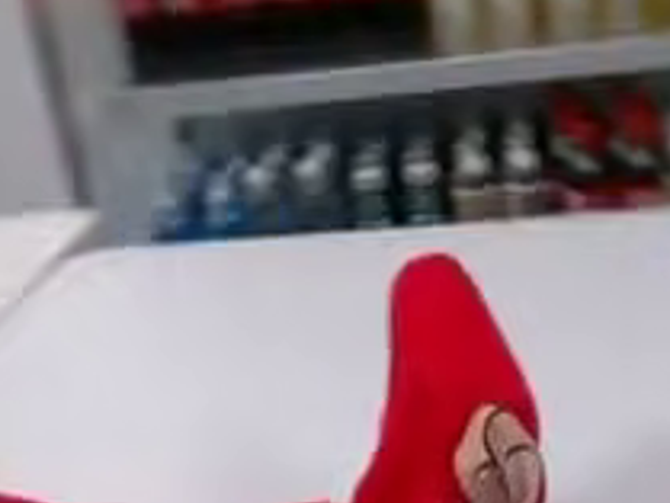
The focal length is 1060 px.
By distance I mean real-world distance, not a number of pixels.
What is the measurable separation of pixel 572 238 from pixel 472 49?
0.833m

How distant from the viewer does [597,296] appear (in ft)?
1.704

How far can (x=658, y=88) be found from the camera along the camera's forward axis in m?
1.560

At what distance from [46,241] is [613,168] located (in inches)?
35.54

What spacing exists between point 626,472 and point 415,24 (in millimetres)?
1092

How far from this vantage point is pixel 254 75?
1404 millimetres

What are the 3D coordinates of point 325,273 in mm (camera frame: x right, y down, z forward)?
(-4, 13, 600)

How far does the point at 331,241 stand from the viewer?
640 mm

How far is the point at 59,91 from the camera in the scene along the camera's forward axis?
1.378 meters

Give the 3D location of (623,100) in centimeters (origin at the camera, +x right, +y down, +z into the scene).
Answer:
(40.9, -21.2, 146.9)

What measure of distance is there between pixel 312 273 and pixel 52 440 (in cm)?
18.4

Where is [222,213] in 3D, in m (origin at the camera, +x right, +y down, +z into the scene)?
(-0.152, -0.052, 1.501)

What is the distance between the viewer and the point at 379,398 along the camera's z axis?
461 mm

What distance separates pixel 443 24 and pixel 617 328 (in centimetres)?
95.3

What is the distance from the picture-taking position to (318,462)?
42.4 centimetres

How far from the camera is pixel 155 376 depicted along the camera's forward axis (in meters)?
0.517

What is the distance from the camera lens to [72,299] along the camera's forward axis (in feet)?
2.049
